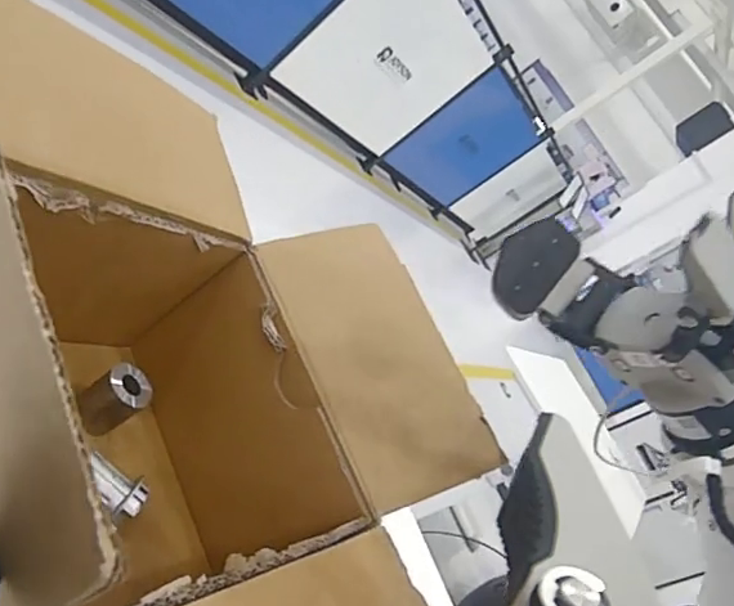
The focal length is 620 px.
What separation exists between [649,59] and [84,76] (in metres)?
7.04

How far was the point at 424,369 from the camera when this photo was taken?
49.9 centimetres

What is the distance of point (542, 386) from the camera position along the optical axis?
1891mm

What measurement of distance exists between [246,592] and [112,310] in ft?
0.89

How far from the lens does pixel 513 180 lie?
551.8cm

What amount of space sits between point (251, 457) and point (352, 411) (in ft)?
0.28

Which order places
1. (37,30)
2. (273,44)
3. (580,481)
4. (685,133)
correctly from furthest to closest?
(685,133) > (273,44) > (37,30) > (580,481)

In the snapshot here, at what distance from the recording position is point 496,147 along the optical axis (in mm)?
4899

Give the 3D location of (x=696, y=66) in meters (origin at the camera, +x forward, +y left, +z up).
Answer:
(6.541, -2.962, 2.147)

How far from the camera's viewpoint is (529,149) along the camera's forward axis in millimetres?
5052

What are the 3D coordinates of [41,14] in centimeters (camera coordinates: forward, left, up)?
(36.4, 19.6, 17.9)

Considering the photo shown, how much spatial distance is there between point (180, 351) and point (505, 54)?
391.8cm

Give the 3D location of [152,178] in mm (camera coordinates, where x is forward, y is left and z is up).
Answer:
(401, 140, 84)

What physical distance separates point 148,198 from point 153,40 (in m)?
2.54

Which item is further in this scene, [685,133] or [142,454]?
[685,133]

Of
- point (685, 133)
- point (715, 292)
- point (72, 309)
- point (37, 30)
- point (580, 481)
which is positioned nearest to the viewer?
point (580, 481)

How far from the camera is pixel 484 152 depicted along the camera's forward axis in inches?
192.77

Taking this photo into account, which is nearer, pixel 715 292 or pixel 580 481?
pixel 580 481

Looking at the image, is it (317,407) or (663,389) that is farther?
(317,407)

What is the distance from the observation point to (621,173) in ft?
22.05

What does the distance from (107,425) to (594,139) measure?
682.4 centimetres

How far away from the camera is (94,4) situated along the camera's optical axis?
2306 millimetres

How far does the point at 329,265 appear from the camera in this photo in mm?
506
